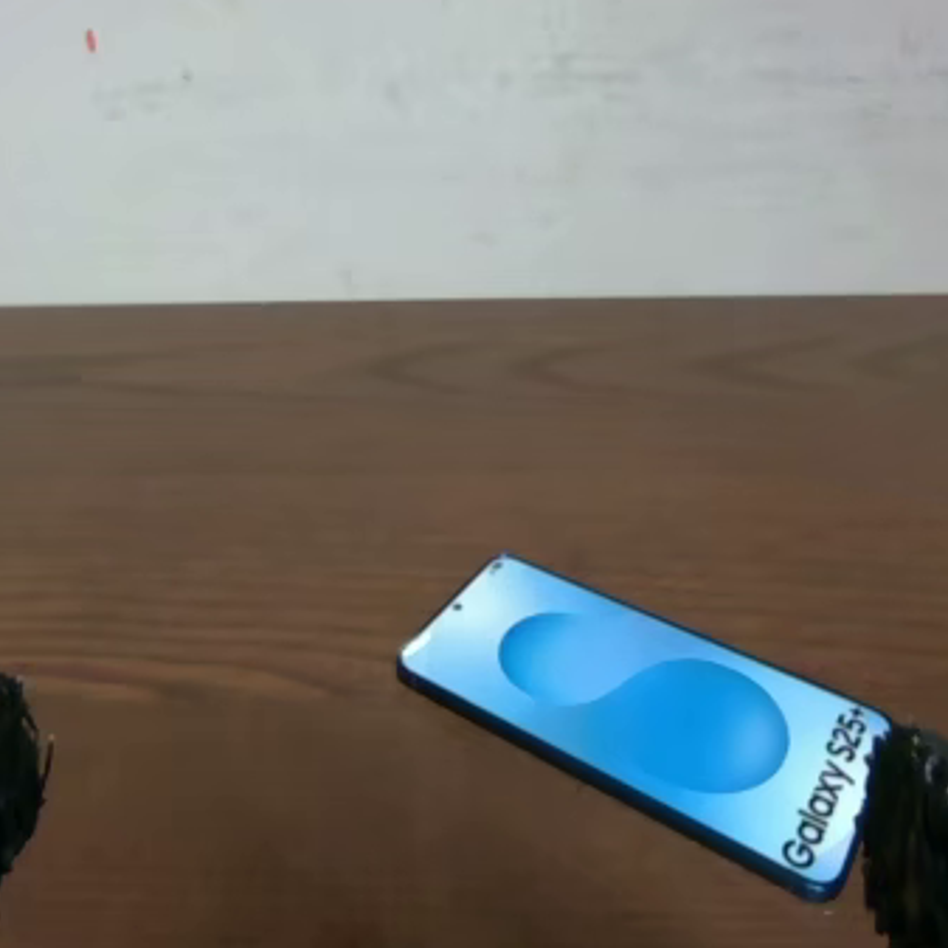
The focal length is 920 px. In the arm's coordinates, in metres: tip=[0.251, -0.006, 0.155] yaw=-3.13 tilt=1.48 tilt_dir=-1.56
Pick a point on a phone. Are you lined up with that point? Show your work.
Phone: pixel (662, 715)
Where the gripper would land, going straight down: below the image
Offset right in the image ≈ 0.071 m
Offset up in the image ≈ 0.150 m
Image right, in the arm's axes = (cos(yaw), sin(yaw)) = (cos(-3.13), sin(-3.13)) = (-1.000, -0.012)
Image up, in the arm's axes = (-sin(yaw), cos(yaw)) = (0.012, -1.000)
Move = offset right · image right + offset up · image up = 0.071 · (-1.000, -0.012) + 0.150 · (0.012, -1.000) = (-0.069, -0.151) m
Target = tip + move = (0.251, -0.006) + (-0.069, -0.151) = (0.182, -0.157) m
Distance to move = √((-0.069)² + (-0.151)²) = 0.166 m
Lined up (within 0.02 m)? 0.166 ≥ 0.02, so no
